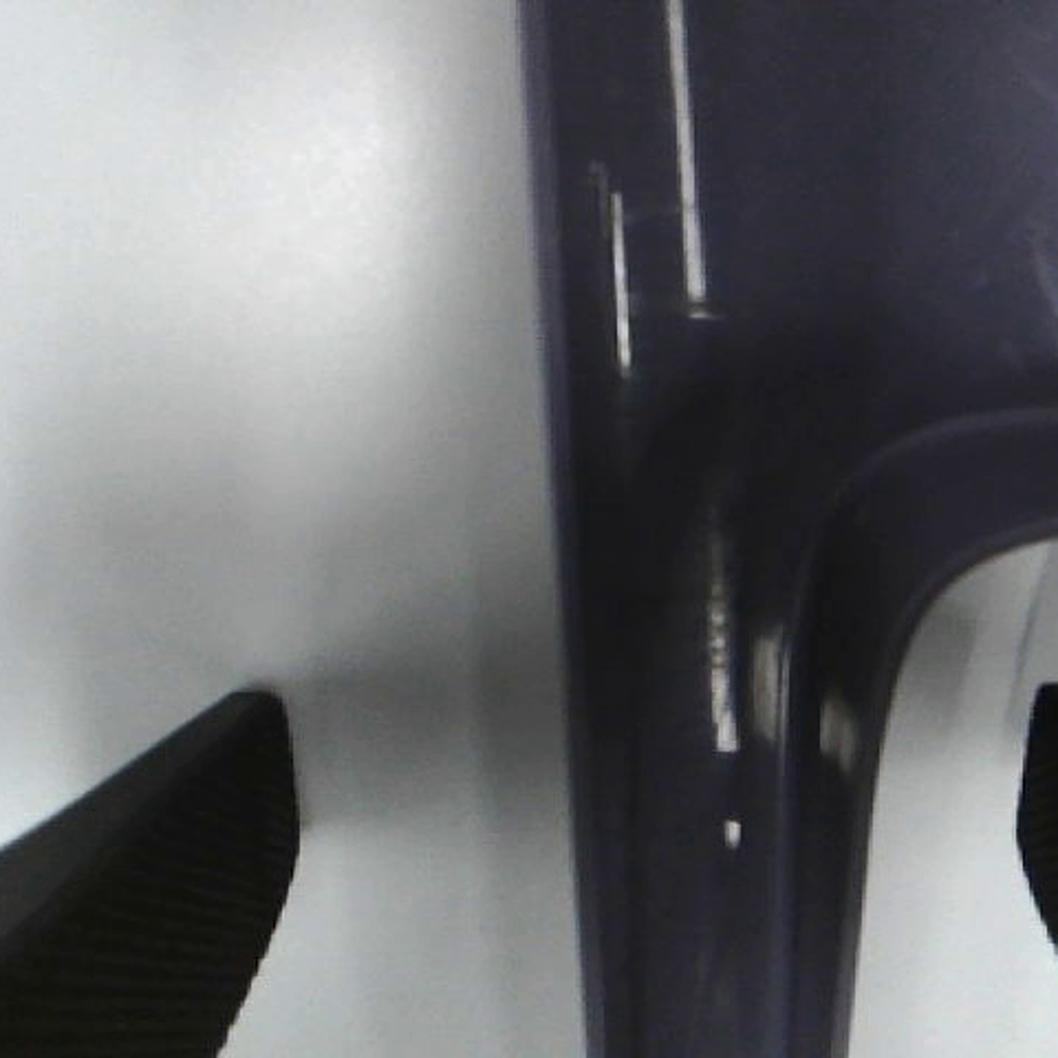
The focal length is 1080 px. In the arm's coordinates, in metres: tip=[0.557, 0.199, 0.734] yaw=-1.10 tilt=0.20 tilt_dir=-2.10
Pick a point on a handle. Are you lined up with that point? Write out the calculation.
Handle: at (679, 660)
Going straight down, the gripper lands at: (648, 729)
Offset right in the picture ≈ 0.004 m
Offset up in the picture ≈ 0.009 m
Picture right, in the arm's axes = (cos(yaw), sin(yaw)) = (cos(-1.10), sin(-1.10)) = (0.454, -0.891)
Picture up, in the arm's axes = (-sin(yaw), cos(yaw)) = (0.891, 0.454)
Move = offset right * picture right + offset up * picture up = 0.004 * (0.454, -0.891) + 0.009 * (0.891, 0.454) = (0.010, 0.001) m
New position = tip + move = (0.557, 0.199) + (0.010, 0.001) = (0.567, 0.200) m
Length of the move = sqrt(0.010^2 + 0.001^2) = 0.010 m
Lined up (within 0.02 m)? 0.010 < 0.02, so yes
